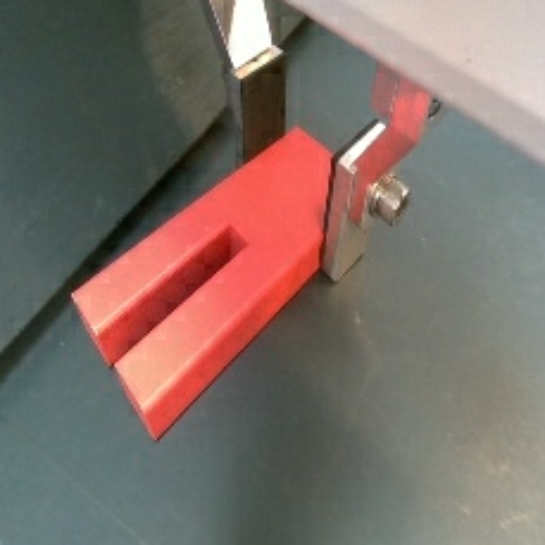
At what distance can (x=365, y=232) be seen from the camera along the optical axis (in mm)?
138

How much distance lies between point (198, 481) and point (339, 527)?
0.04 m

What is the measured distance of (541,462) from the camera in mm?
107

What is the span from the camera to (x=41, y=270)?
11.9 cm

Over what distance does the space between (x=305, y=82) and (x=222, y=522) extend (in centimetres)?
17.5

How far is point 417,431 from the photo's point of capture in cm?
11.1

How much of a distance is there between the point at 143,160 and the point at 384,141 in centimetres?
9.1

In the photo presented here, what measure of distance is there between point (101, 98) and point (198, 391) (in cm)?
8.9

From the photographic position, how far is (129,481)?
0.10 metres

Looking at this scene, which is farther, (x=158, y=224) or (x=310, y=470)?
(x=158, y=224)

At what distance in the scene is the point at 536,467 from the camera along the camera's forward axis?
10.6cm

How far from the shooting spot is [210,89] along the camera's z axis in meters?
0.17

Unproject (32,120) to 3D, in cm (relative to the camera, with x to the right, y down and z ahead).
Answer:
(-7.8, -3.7, 12.1)

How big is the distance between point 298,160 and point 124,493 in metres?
0.11

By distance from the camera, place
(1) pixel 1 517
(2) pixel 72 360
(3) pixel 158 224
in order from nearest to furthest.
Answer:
1. (1) pixel 1 517
2. (2) pixel 72 360
3. (3) pixel 158 224

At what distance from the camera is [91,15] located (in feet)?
0.45

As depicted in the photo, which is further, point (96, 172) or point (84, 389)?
point (96, 172)

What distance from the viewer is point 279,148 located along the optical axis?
16.0 cm

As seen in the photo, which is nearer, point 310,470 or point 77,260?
point 310,470

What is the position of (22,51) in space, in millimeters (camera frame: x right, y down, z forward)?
(-81, -54, 121)

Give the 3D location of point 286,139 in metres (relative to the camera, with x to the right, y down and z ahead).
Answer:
(0.006, -0.043, 0.164)

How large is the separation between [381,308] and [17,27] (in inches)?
5.51

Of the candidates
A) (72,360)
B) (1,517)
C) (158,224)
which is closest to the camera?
(1,517)
